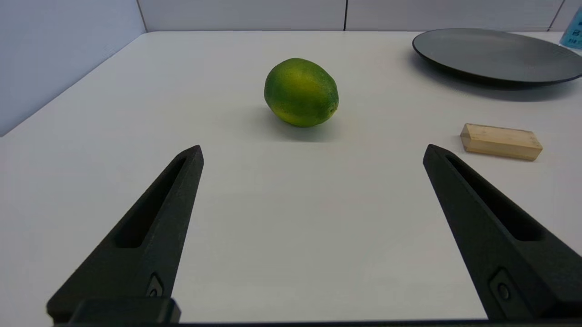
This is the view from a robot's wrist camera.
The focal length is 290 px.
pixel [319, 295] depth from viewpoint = 18.0 centimeters
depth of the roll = not in the image
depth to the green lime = 28.2 centimeters
